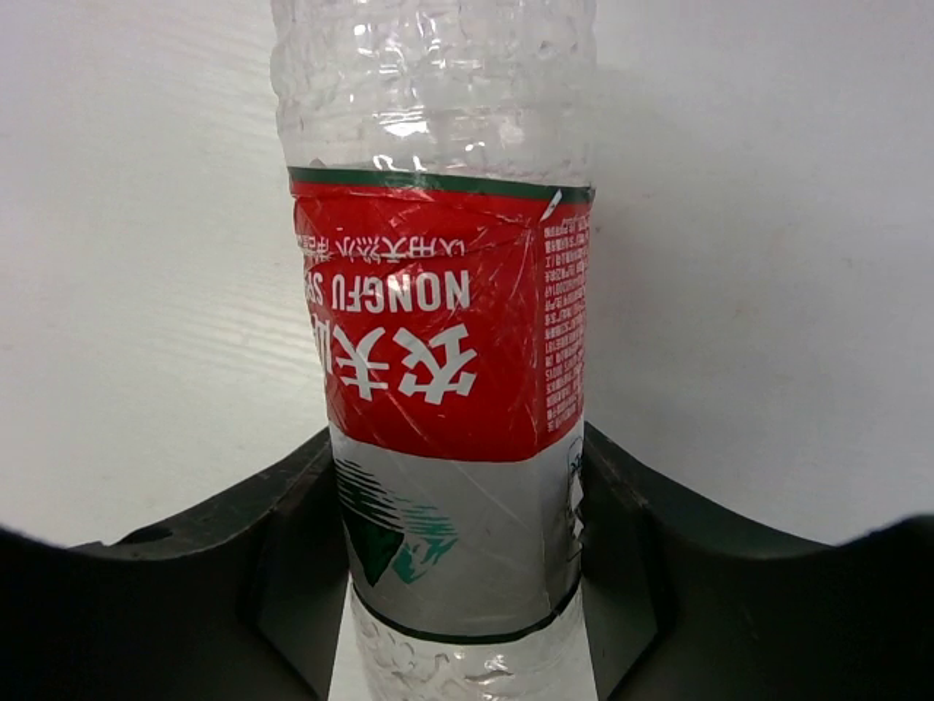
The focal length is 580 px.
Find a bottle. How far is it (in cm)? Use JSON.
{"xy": [435, 135], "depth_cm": 8.8}
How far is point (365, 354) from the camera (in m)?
0.095
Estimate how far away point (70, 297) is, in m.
0.206
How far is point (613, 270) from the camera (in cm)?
18.3
